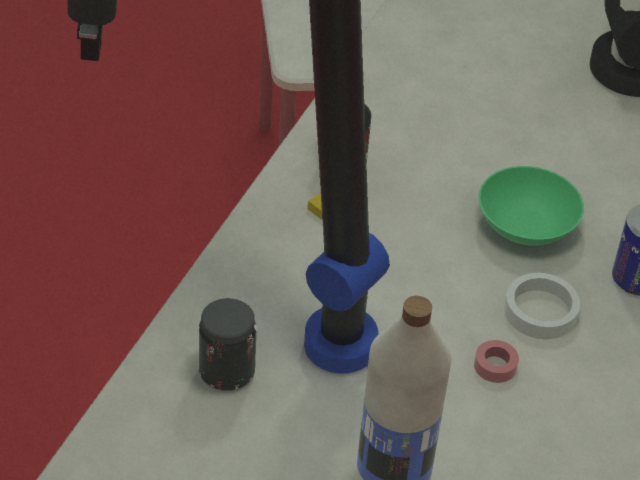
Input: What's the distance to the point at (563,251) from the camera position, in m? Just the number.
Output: 2.11
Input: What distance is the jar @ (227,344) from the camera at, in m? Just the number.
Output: 1.84
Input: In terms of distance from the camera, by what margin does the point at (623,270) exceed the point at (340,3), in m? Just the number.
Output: 0.45
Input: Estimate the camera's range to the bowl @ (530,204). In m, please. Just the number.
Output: 2.16
